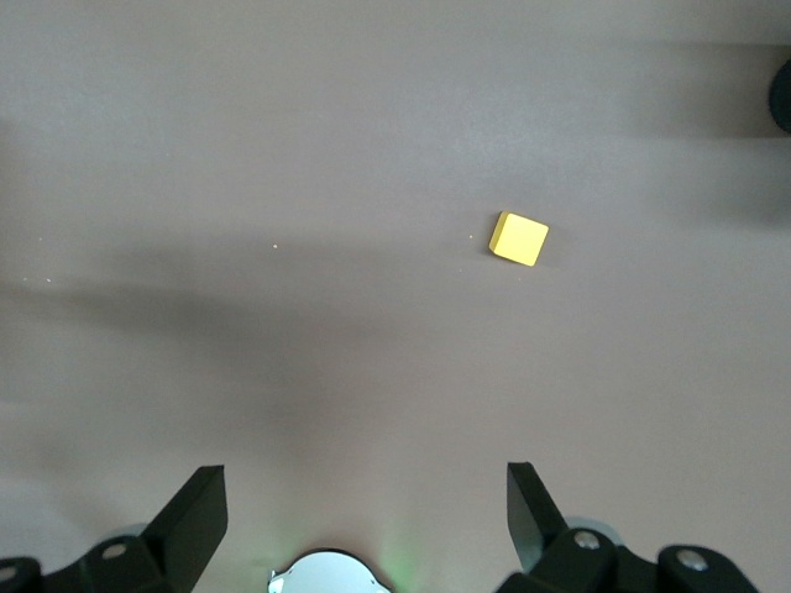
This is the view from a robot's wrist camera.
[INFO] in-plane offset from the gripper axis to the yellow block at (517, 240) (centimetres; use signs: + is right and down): +15.1, -8.1
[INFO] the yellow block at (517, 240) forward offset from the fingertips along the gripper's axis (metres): 0.397
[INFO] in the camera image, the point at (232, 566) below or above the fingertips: below
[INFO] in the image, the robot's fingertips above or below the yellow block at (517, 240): below
